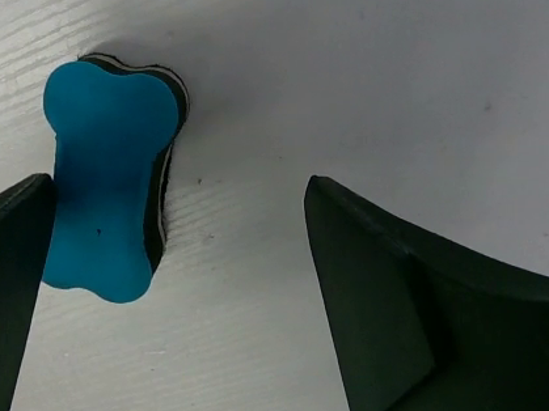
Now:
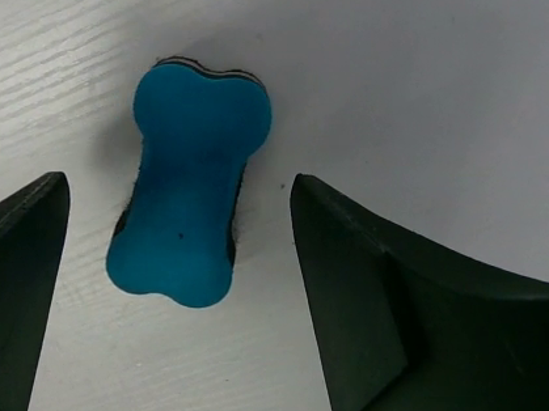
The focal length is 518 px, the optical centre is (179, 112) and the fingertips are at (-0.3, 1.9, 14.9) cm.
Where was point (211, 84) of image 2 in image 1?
[118, 80]
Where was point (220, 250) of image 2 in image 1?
[138, 245]
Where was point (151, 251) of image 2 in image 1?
[70, 247]
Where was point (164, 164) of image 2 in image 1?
[75, 160]
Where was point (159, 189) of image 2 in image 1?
[72, 185]
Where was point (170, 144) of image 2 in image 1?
[81, 140]
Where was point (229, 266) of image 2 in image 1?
[151, 261]
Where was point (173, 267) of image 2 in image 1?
[93, 262]
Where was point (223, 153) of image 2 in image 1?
[133, 149]
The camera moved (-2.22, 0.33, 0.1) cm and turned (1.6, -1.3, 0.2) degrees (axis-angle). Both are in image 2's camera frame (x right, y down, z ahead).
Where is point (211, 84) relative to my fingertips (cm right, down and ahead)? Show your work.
Match in image 1: (118, 80)
Lens distortion: small
With the camera's turn undone = (118, 80) rotated by (-1.6, 1.3, -0.2) degrees = (130, 95)
Disparity in x = 130 − 211 = -81 px
Pixels from centre = 130 − 179 = -49 px
Depth = (focal length × move right − pixels from centre × move ahead) / disparity = (518 × (-2.22) − (-49) × 0.1) / (-81) = (-1149.96 − (-4.9)) / (-81) = -1145.06 / (-81) = 14.1 cm
Right of the camera = (x − centre x) × depth / focal length = (211 − 179) × 14.1 / 518 = 0.9 cm
Down from the camera = (y − centre y) × depth / focal length = (84 − 112) × 14.1 / 518 = -0.8 cm
From the fingertips = (right, down, depth) − fingertips = (0.9, -0.8, 14.1) − (-0.3, 1.9, 14.9) = (1.2, -2.7, -0.8) cm
Between the fingers? no
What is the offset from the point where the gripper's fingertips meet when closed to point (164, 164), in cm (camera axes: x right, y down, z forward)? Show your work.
Match in image 1: (75, 160)
Lens distortion: small
With the camera's turn undone = (75, 160) rotated by (-1.6, 1.3, -0.2) degrees = (87, 175)
Disparity in x = 87 − 164 = -77 px
Pixels from centre = 87 − 179 = -92 px
Depth = (focal length × move right − pixels from centre × move ahead) / disparity = (518 × (-2.22) − (-92) × 0.1) / (-77) = (-1149.96 − (-9.2)) / (-77) = -1140.76 / (-77) = 14.8 cm
Right of the camera = (x − centre x) × depth / focal length = (164 − 179) × 14.8 / 518 = -0.4 cm
Down from the camera = (y − centre y) × depth / focal length = (164 − 112) × 14.8 / 518 = 1.5 cm
From the fingertips = (right, down, depth) − fingertips = (-0.4, 1.5, 14.8) − (-0.3, 1.9, 14.9) = (-0.1, -0.4, -0.1) cm
Between the fingers? yes
